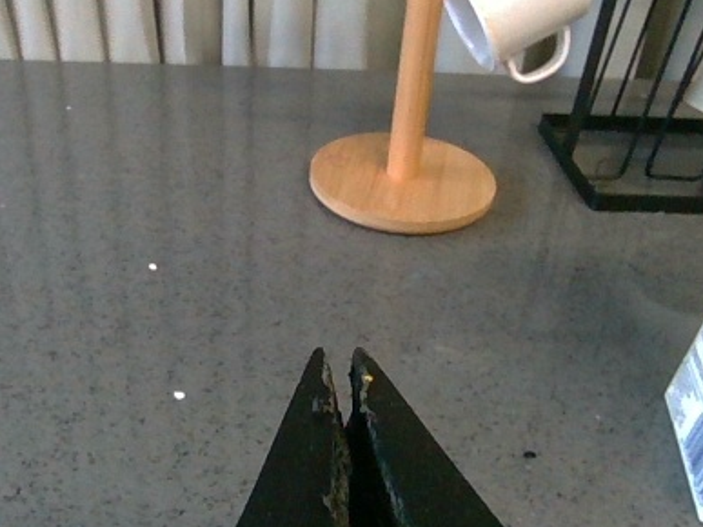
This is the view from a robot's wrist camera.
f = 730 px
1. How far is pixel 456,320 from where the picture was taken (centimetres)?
Relative to the camera, pixel 456,320 sits at a depth of 40.3 cm.
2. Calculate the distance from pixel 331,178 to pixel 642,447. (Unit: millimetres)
The 3D distance between pixel 331,178 and pixel 642,447 comes to 249 mm.
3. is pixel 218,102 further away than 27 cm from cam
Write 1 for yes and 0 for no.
1
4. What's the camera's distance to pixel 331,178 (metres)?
Relative to the camera, pixel 331,178 sits at a depth of 0.495 m.
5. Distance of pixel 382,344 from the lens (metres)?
From where the picture was taken, pixel 382,344 is about 0.380 m away.
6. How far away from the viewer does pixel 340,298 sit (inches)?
The distance from the camera to pixel 340,298 is 16.1 in.
